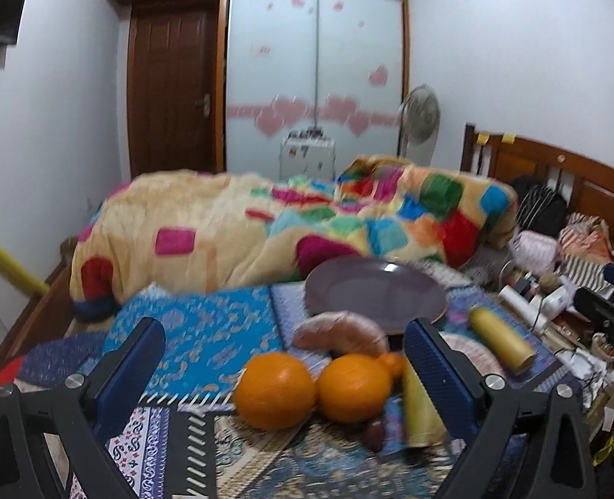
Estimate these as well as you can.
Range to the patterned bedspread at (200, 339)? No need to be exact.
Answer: Approximately 0.3 m
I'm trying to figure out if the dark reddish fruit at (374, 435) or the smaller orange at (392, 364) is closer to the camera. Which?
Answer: The dark reddish fruit
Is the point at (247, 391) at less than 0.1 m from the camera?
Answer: Nope
